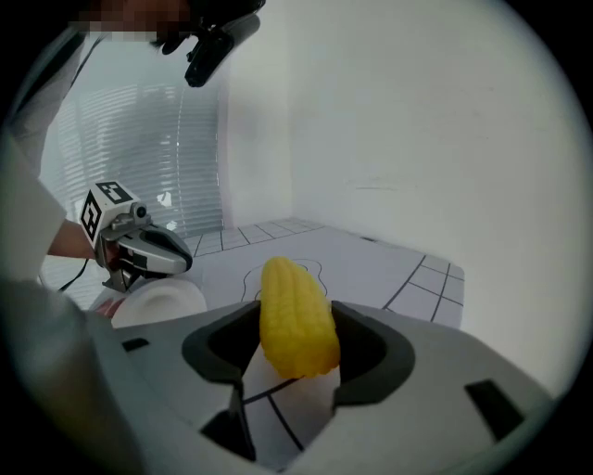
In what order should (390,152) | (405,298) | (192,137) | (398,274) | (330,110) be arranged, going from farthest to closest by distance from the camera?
(192,137), (330,110), (390,152), (398,274), (405,298)

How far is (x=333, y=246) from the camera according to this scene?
30.1 cm

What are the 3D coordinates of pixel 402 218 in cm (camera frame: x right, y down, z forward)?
(22.3, -3.6, 25.5)

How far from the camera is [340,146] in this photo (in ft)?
1.140

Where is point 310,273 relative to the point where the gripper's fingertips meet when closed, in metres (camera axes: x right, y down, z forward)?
(0.028, 0.005, 0.103)

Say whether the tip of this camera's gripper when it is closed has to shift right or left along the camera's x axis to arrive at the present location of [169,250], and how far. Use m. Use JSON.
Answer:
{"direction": "left", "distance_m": 0.166}

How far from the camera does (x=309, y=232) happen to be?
407 millimetres

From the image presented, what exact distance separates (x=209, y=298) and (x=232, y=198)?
415mm

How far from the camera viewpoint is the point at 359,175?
32.4 cm

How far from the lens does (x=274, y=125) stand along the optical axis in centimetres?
49.8

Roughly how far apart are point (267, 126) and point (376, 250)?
1.967 feet

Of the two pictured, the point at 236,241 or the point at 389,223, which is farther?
the point at 236,241

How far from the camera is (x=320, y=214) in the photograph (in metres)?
0.481

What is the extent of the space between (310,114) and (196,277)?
1.900ft

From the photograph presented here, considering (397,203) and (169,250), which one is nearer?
(169,250)

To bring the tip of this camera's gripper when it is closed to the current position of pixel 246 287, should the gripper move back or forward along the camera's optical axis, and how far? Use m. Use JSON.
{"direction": "forward", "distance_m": 0.077}

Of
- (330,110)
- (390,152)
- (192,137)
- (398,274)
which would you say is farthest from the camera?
(192,137)

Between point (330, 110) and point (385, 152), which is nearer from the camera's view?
point (385, 152)

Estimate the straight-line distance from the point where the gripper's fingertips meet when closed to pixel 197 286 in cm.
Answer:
16.4

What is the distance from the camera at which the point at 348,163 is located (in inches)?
13.44

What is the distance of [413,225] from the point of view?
237 mm

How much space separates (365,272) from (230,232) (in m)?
0.424

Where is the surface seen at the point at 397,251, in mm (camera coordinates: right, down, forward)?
(205, 33, 248)

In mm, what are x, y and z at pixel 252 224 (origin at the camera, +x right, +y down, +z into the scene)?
(-180, -46, 548)

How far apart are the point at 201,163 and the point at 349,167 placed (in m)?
0.503

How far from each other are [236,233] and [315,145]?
1.299 ft

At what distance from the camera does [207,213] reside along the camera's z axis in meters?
0.471
